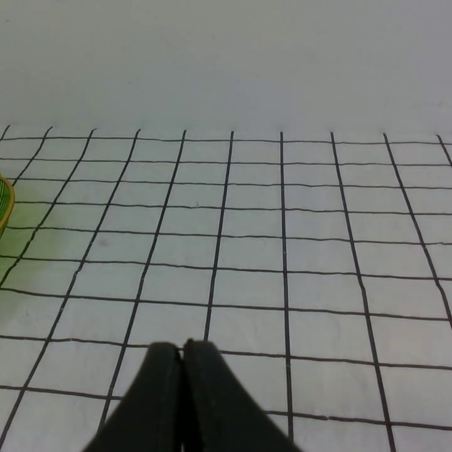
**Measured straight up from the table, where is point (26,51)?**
81 mm

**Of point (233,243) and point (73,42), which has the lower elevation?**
point (233,243)

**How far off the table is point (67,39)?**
94 mm

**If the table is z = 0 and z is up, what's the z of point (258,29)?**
102 mm

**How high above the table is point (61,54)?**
79 mm

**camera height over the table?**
249 mm

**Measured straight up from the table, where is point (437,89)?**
46 mm

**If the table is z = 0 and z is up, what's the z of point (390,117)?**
18 mm

